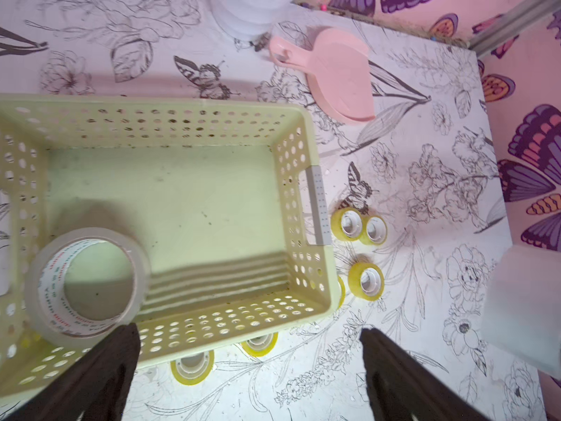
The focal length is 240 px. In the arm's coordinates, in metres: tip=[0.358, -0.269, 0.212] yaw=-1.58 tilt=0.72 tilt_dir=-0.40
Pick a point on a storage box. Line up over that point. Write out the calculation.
Storage box: at (179, 124)
Spot straight below the gripper: (197, 284)
Error right in the image ≈ -0.029 m
Error up in the image ≈ 0.163 m
Image right, in the arm's axes = (cos(yaw), sin(yaw)) = (cos(-1.58), sin(-1.58)) = (-0.009, -1.000)
Image up, in the arm's axes = (-sin(yaw), cos(yaw)) = (1.000, -0.009)
Move = error right × image right + error up × image up = -0.029 × (-0.009, -1.000) + 0.163 × (1.000, -0.009) = (0.163, 0.028) m
Goal = tip + move = (0.358, -0.269) + (0.163, 0.028) = (0.521, -0.241) m
Distance to move = √(0.163² + 0.028²) = 0.165 m
Lined up before the move (within 0.02 m)? 0.165 ≥ 0.02, so no
